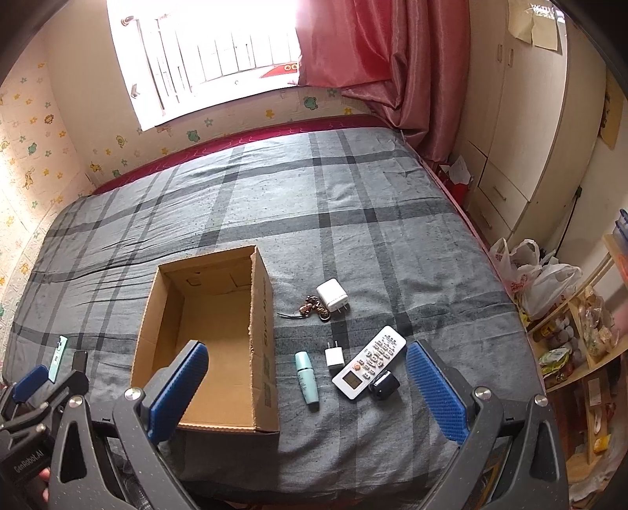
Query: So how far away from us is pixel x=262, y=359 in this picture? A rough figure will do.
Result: 32 centimetres
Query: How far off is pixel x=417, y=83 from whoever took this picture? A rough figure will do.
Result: 79 centimetres
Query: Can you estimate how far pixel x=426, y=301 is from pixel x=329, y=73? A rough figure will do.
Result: 111 centimetres
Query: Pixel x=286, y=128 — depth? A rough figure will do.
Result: 110 centimetres
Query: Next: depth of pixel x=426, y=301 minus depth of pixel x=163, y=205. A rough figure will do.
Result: -34 centimetres
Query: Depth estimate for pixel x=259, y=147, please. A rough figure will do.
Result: 86 centimetres
